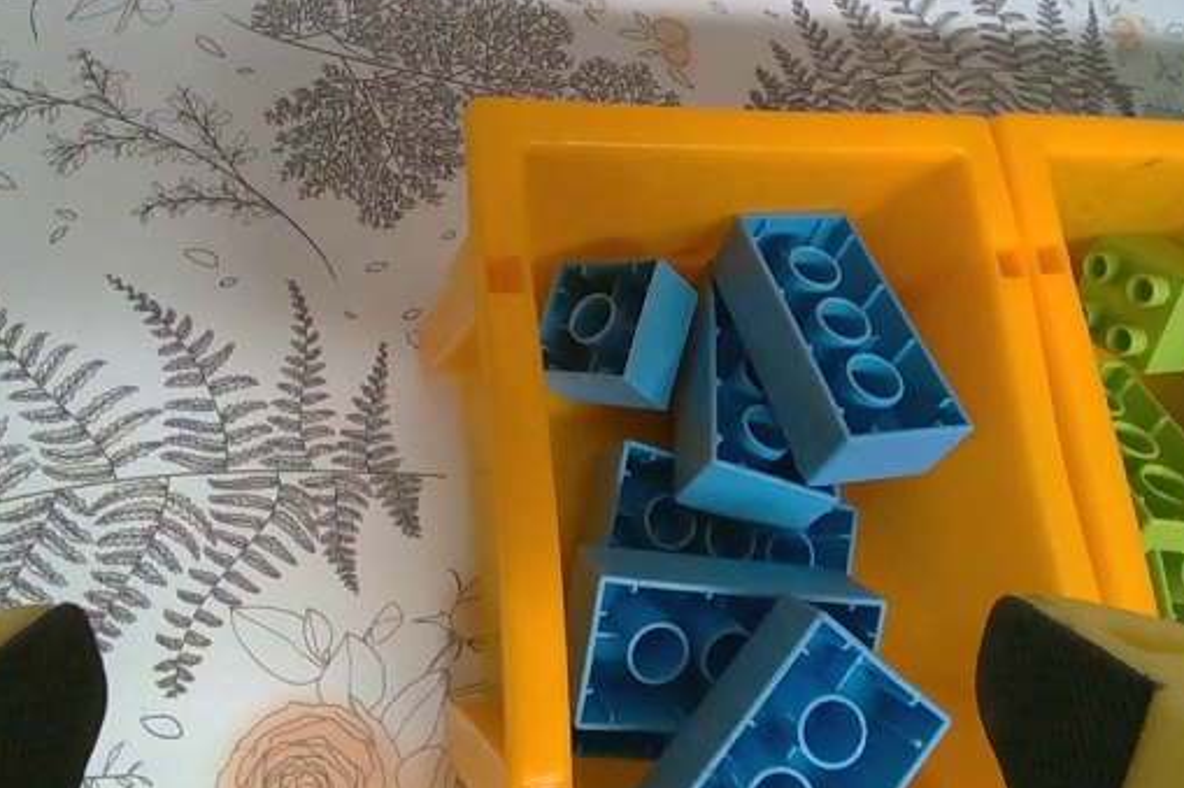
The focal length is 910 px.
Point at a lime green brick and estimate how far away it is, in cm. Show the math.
Location: (1154, 298)
Opposite edges: (1119, 357), (1175, 245)
Size in pixels = √((1175 − 1119)² + (357 − 245)²) = 125 px
Real size ≈ 3.6 cm
Distance = focal length × real size / size in pixels = 910 × 3.6 / 125 = 26.2 cm
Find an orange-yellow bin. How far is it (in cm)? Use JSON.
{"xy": [571, 182], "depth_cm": 18.8}
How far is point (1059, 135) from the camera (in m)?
0.203
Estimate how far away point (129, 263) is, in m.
0.224
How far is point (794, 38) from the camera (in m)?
0.291
